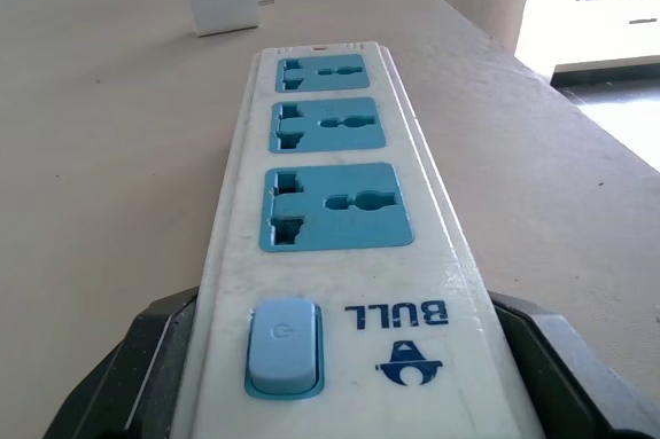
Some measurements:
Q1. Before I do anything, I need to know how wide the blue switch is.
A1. approximately 1.3 centimetres

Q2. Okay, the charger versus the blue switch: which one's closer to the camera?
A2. the blue switch

